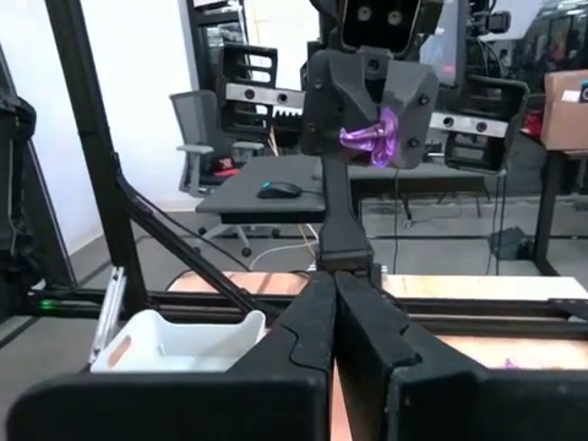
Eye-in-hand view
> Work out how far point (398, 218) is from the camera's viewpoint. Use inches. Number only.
127.5
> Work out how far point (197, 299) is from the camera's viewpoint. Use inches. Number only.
28.1
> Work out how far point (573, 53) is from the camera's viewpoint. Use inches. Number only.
119.1
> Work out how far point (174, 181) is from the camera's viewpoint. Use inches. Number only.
142.8
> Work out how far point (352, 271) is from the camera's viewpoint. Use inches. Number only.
23.0
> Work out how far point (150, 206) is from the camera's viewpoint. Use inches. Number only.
26.4
